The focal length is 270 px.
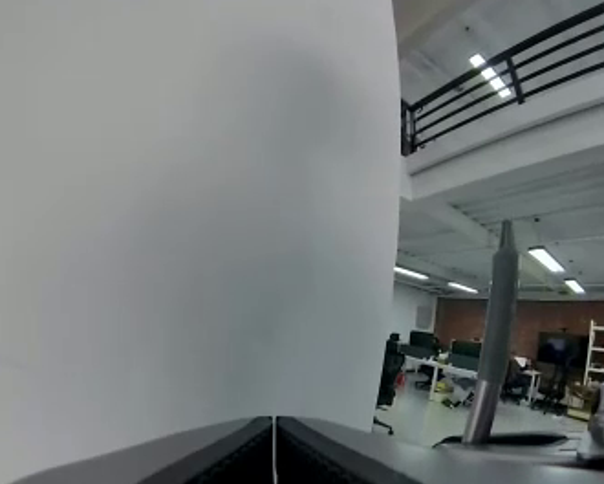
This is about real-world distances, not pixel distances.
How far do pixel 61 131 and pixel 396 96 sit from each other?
0.544 meters

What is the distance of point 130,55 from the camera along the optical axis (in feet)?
0.907

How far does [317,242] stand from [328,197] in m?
0.069

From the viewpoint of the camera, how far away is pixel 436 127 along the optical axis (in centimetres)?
307.3

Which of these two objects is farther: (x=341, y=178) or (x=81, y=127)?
(x=341, y=178)

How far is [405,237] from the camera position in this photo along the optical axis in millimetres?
4547

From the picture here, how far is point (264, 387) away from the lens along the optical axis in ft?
0.982

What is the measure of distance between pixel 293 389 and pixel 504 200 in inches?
133.67

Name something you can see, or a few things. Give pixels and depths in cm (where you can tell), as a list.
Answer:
- wall [39,147]: 21.6 cm
- broom handle [500,338]

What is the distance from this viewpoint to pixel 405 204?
2.835 m

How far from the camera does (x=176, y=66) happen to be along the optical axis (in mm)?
304

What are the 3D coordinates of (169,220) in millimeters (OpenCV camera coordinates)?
(-141, -25, 276)

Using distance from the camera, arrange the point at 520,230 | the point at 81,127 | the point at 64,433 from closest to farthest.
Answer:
the point at 64,433 < the point at 81,127 < the point at 520,230

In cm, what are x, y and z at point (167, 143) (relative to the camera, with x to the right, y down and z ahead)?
(-14.8, -11.5, 28.7)

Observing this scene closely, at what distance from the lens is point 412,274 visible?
5064mm

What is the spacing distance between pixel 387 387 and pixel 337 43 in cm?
381.4

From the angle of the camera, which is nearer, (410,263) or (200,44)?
(200,44)

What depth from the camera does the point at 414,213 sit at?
3628mm
